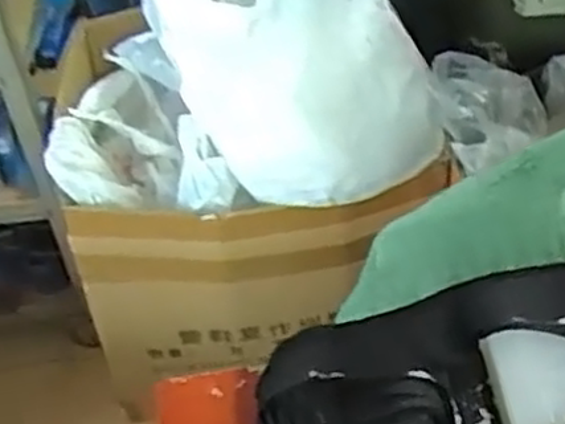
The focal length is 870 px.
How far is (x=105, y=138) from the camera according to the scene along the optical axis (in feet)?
4.511

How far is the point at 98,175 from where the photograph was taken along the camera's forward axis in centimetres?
130.8

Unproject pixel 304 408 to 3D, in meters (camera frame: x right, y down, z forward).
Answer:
(0.016, 0.126, 0.565)

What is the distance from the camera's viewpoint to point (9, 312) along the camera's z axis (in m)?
1.717

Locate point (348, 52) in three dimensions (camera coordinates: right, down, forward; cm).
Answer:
(9.3, -22.1, 120.9)

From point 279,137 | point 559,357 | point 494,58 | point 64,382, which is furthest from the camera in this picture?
point 64,382

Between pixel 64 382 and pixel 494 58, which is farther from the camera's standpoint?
pixel 64 382

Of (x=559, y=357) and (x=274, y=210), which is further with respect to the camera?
(x=274, y=210)

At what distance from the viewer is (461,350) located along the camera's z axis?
612mm

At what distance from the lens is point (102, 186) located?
130.6 centimetres

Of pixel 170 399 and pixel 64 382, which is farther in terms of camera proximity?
pixel 64 382

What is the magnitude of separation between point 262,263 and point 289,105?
11.02 inches

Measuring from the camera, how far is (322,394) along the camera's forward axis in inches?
22.38

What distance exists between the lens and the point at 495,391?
58.5cm

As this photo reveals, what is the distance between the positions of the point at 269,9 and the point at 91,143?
1.145 ft

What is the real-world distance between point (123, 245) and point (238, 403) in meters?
0.750

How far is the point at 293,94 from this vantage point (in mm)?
1191

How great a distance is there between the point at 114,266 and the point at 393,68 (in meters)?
0.512

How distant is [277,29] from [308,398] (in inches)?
27.93

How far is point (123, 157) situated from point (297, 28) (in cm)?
35.9

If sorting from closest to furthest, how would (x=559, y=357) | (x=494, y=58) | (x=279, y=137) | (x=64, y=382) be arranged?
1. (x=559, y=357)
2. (x=279, y=137)
3. (x=494, y=58)
4. (x=64, y=382)

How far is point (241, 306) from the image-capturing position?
4.713ft

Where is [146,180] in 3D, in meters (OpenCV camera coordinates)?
(-0.199, -0.047, 1.367)
